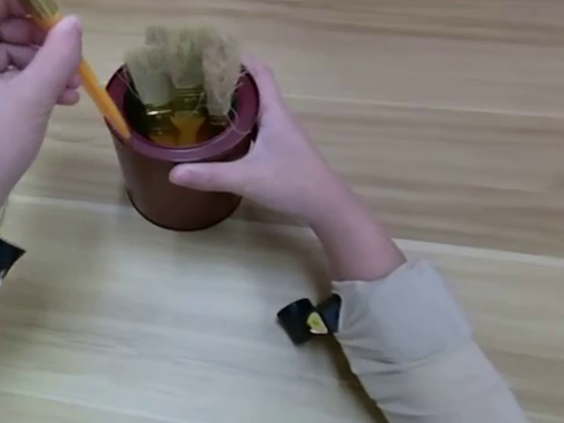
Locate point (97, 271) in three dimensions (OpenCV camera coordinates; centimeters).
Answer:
(-14.6, 5.5, 42.8)

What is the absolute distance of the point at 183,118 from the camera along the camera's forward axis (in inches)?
14.26

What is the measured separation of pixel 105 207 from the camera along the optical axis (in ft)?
1.506

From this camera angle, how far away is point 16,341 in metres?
0.400

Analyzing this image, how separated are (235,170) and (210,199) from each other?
3.83 inches

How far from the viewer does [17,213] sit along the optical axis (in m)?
0.442

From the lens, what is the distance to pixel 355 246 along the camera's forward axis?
36.3 cm

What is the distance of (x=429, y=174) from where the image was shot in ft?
1.673

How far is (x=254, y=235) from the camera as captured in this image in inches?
18.21

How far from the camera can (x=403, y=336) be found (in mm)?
352

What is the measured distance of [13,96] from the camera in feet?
0.726

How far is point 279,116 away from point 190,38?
0.084m

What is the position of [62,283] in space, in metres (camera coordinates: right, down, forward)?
(-0.173, 0.066, 0.422)

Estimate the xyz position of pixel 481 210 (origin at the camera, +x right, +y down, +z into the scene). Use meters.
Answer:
(0.151, -0.004, 0.501)
